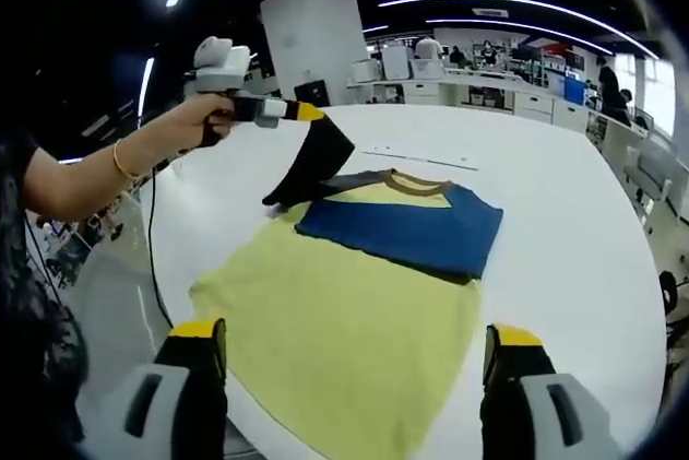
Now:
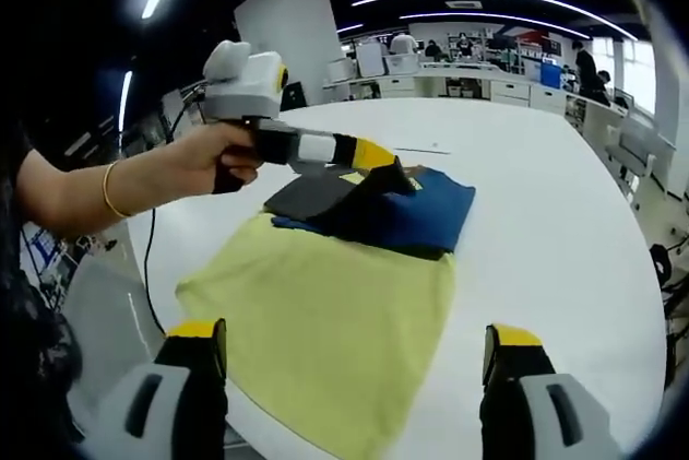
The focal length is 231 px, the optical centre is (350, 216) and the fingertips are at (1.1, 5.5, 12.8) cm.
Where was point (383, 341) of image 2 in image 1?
[405, 361]
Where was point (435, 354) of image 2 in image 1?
[457, 378]
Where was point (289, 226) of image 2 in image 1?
[313, 235]
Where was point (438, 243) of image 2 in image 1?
[466, 266]
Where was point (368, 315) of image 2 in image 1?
[390, 333]
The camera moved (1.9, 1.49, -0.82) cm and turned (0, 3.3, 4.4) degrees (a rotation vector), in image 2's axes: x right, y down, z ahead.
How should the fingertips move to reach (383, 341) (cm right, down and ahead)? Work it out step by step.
Match in image 1: (405, 361)
Lens distortion: too large to triangulate
Depth ≈ 19.1 cm
Right of the camera ≈ 3.1 cm
Down from the camera ≈ 11.6 cm
From the fingertips = (right, down, depth) - fingertips = (3.1, 11.6, 19.1) - (1.1, 5.5, 12.8) = (2.0, 6.1, 6.3) cm
Would the fingertips close on that exact spot? no
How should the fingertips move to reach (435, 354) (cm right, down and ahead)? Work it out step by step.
Match in image 1: (457, 378)
Lens distortion: too large to triangulate
Depth ≈ 16.8 cm
Right of the camera ≈ 7.5 cm
Down from the camera ≈ 12.2 cm
From the fingertips = (right, down, depth) - fingertips = (7.5, 12.2, 16.8) - (1.1, 5.5, 12.8) = (6.4, 6.7, 4.0) cm
Would the fingertips close on that exact spot? no
